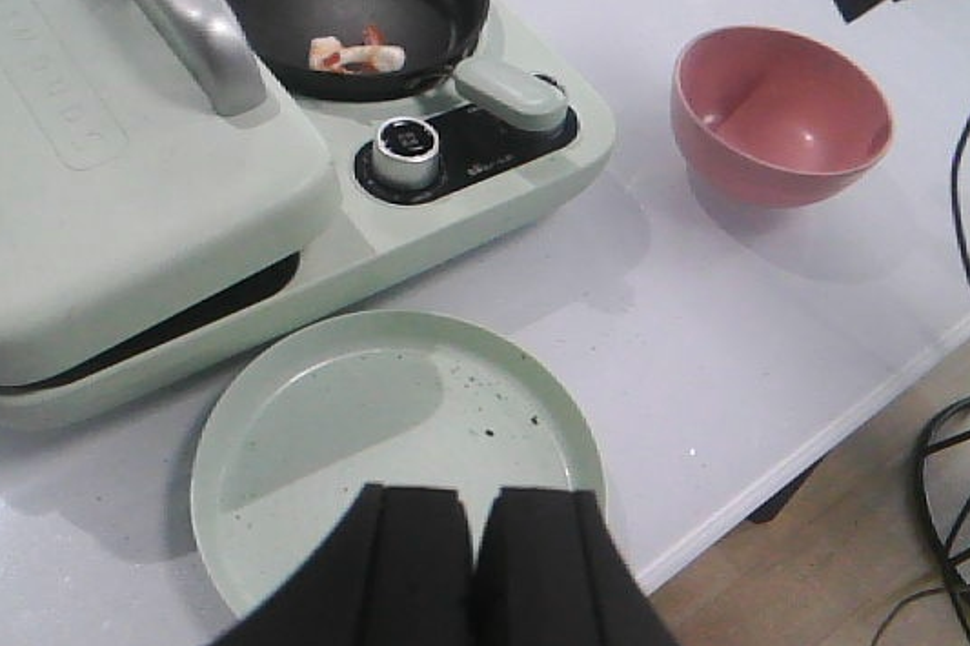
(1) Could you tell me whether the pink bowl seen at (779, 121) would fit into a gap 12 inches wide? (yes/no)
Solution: Yes.
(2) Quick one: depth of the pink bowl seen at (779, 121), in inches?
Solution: About 22.9 inches.
